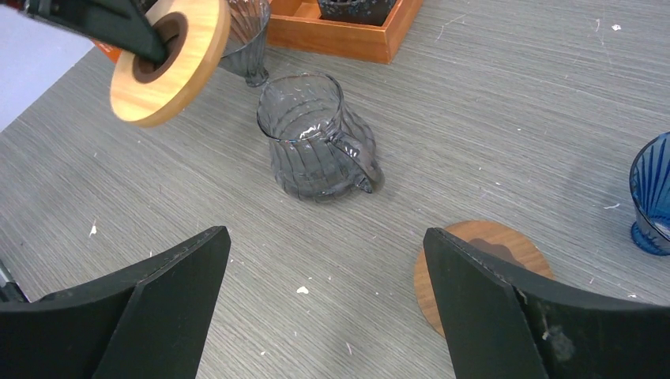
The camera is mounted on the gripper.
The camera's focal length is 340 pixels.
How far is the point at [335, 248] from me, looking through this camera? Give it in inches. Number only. 12.8
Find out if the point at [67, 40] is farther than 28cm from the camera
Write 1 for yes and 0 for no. 1
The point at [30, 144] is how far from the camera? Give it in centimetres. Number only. 51.7
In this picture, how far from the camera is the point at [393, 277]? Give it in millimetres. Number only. 299
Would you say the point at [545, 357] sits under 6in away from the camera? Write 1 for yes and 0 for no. 1
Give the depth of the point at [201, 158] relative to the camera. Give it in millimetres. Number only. 417
